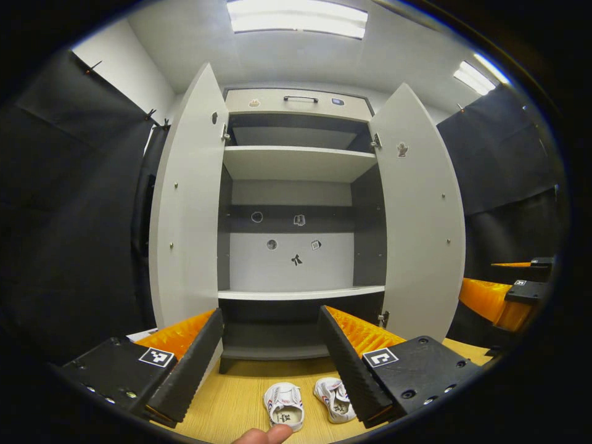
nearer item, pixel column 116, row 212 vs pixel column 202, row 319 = pixel column 202, row 319
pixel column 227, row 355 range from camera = 377mm
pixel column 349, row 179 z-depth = 725mm
